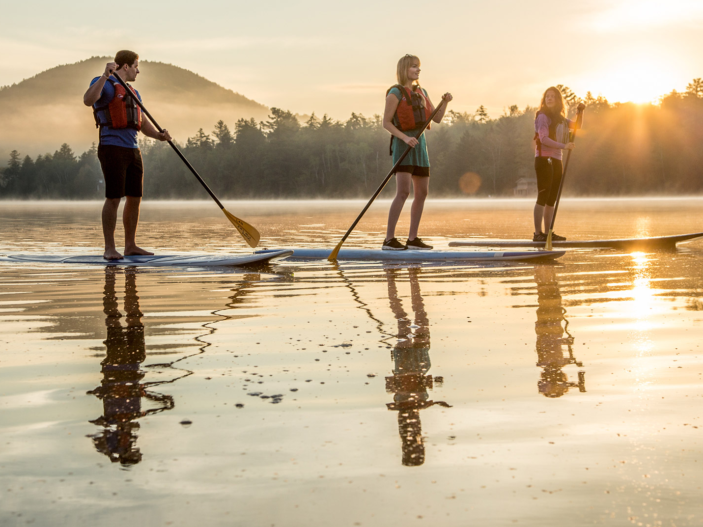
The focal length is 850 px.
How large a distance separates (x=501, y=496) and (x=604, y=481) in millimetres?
288

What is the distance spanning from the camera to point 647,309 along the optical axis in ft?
17.1

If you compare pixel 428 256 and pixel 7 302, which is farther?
pixel 428 256

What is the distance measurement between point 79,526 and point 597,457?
1.35m

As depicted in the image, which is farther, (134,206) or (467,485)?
(134,206)

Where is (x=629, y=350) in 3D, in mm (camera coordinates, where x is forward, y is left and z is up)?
(3877, -1269, -397)

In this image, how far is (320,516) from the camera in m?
1.97

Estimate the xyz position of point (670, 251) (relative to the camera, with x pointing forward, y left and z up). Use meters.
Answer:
(10.03, -3.78, 0.14)

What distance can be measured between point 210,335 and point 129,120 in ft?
15.5

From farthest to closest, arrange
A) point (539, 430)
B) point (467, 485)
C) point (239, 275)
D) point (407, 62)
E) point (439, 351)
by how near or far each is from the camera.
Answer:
point (407, 62)
point (239, 275)
point (439, 351)
point (539, 430)
point (467, 485)

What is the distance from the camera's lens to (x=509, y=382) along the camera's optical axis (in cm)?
324

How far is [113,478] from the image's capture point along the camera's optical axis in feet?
7.25

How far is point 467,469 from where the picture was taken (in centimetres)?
227

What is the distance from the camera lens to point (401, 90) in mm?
9304

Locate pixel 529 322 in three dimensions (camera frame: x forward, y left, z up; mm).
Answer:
(4756, -997, -330)

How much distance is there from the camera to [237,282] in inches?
281

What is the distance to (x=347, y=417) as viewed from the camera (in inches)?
110

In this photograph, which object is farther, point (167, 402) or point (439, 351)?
point (439, 351)

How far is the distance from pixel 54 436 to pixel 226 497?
0.78 m

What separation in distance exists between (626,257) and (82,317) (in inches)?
247

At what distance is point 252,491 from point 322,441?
435 millimetres

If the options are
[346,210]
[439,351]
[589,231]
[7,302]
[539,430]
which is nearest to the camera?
[539,430]

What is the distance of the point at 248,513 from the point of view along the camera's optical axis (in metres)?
1.99
